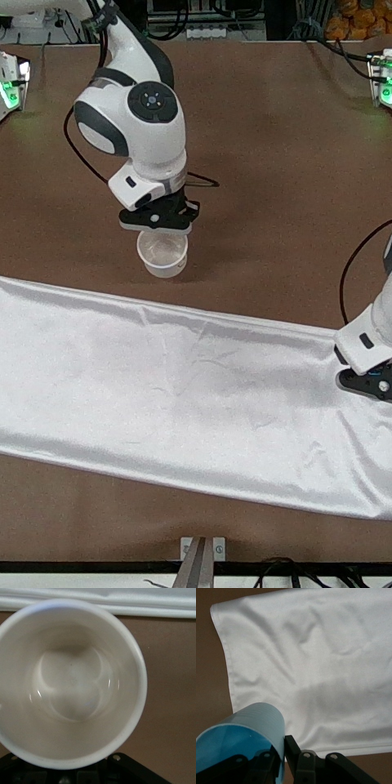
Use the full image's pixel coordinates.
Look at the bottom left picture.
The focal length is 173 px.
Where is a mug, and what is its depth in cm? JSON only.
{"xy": [63, 682], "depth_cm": 16.6}
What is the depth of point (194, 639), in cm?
23.5
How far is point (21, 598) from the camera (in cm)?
21.6
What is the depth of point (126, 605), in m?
0.221
